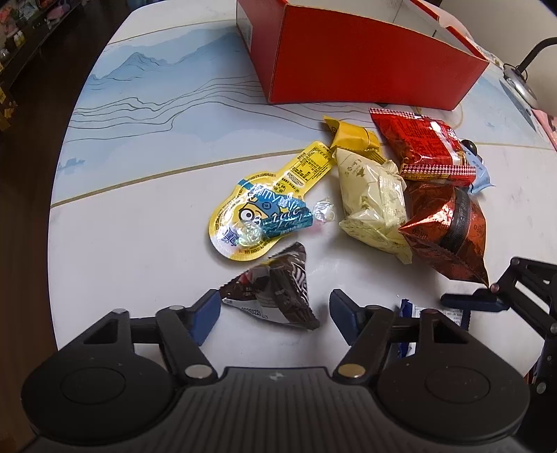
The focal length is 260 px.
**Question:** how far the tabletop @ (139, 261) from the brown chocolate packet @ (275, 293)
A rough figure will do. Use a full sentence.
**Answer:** The brown chocolate packet @ (275, 293) lies at a distance from the tabletop @ (139, 261) of about 0.10 m.

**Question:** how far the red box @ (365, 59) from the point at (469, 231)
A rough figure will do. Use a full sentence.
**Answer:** The point at (469, 231) lies at a distance from the red box @ (365, 59) of about 0.17 m.

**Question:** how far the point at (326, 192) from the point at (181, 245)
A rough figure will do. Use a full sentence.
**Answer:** The point at (181, 245) lies at a distance from the point at (326, 192) of about 0.12 m.

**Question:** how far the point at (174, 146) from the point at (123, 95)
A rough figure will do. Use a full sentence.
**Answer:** The point at (123, 95) lies at a distance from the point at (174, 146) of about 0.11 m.

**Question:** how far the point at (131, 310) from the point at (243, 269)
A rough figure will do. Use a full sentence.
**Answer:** The point at (243, 269) lies at a distance from the point at (131, 310) of about 0.09 m.

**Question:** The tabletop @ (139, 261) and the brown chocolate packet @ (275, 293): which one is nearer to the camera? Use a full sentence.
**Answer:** Of the tabletop @ (139, 261) and the brown chocolate packet @ (275, 293), the camera is closer to the brown chocolate packet.

